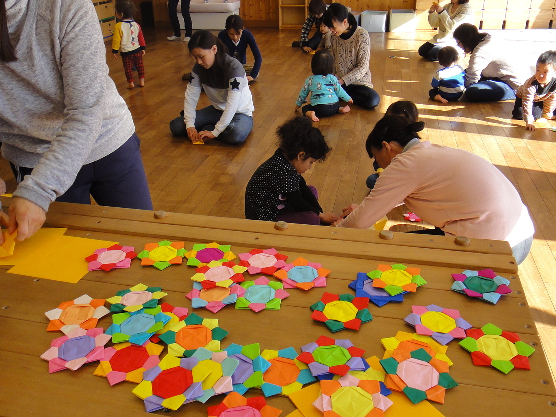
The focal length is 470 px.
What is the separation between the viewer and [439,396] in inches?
27.9

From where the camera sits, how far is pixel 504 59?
4.21m

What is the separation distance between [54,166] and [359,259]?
2.30 feet

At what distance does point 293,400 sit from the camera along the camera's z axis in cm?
72

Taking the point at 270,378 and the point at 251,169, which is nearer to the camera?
the point at 270,378

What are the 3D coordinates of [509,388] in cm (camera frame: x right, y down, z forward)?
(35, 27, 72)

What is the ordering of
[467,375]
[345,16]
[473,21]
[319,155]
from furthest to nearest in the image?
[473,21] → [345,16] → [319,155] → [467,375]

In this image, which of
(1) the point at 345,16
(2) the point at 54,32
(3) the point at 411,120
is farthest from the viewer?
(1) the point at 345,16

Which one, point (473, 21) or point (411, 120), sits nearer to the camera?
point (411, 120)

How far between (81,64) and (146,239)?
1.43 feet

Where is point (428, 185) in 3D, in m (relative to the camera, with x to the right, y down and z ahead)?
(0.50, -0.08, 1.58)

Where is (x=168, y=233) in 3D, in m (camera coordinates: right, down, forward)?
(-0.27, 0.06, 1.15)

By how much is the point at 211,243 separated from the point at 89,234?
320 millimetres

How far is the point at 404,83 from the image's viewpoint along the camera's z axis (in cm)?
485

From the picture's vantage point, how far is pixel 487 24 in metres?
7.46

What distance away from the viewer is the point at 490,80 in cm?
422

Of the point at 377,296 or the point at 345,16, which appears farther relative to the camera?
the point at 345,16

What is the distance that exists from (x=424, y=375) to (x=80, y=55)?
3.23ft

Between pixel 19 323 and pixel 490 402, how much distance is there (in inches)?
32.6

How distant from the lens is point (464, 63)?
17.9ft

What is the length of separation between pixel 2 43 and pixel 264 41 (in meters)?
6.54

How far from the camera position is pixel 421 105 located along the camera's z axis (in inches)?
163

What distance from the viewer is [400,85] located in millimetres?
4765
